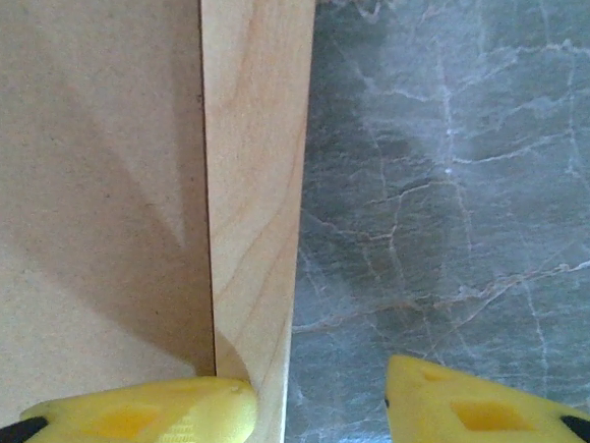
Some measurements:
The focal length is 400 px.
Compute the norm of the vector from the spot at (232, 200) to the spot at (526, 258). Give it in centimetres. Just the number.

6.6

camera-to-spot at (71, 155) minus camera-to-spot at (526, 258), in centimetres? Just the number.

-2.0

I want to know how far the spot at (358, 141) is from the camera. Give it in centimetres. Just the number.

7.5

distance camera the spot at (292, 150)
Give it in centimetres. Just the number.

6.4

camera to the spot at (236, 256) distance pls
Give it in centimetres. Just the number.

7.1

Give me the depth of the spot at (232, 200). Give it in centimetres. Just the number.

6.6

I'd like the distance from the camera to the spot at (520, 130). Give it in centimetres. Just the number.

7.4

